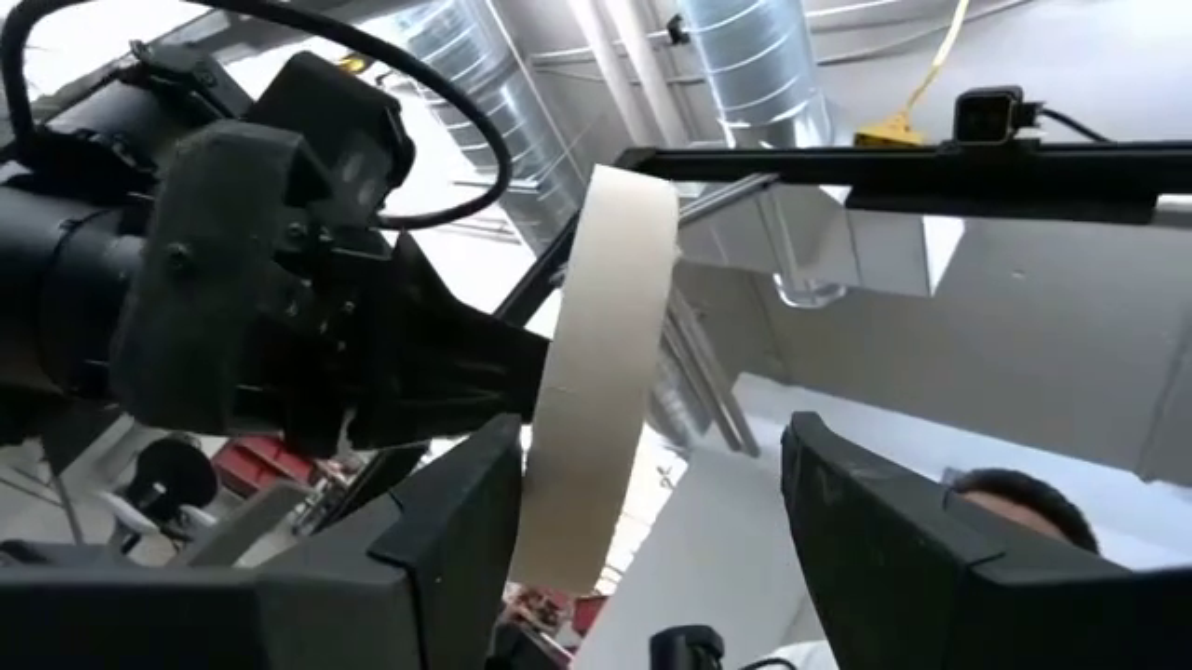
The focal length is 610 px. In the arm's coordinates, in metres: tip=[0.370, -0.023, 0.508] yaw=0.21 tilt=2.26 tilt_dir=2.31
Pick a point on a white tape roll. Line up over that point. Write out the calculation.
White tape roll: at (602, 360)
Spot straight below the gripper: (638, 473)
Error right in the picture ≈ -0.015 m
Error up in the picture ≈ -0.008 m (measured parallel to the ground, though from here the point appears above the landing spot)
Picture right, in the arm's axes = (cos(yaw), sin(yaw)) = (cos(0.21), sin(0.21)) = (0.978, 0.208)
Picture up, in the arm's axes = (-sin(yaw), cos(yaw)) = (-0.208, 0.978)
Move = error right · picture right + error up · picture up = -0.015 · (0.978, 0.208) + (-0.008) · (-0.208, 0.978) = (-0.013, -0.011) m
Target = tip + move = (0.370, -0.023) + (-0.013, -0.011) = (0.357, -0.034) m
Distance to move = √((-0.013)² + (-0.011)²) = 0.017 m
Lined up already (within 0.02 m)? 0.017 < 0.02, so yes
